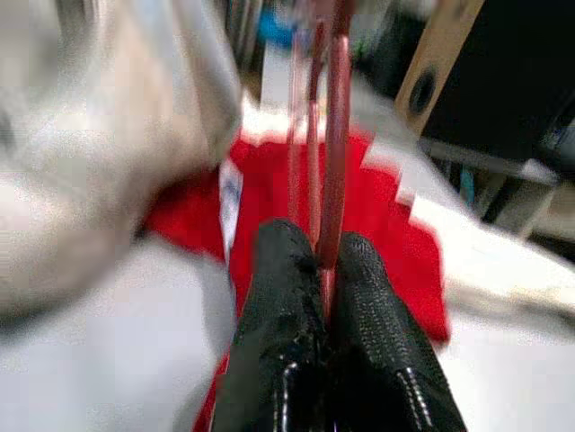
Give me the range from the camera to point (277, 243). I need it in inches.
3.0
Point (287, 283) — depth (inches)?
2.6
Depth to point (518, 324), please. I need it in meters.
0.347
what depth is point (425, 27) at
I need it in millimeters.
859
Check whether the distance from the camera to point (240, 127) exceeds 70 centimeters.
no
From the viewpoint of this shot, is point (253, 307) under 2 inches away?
no
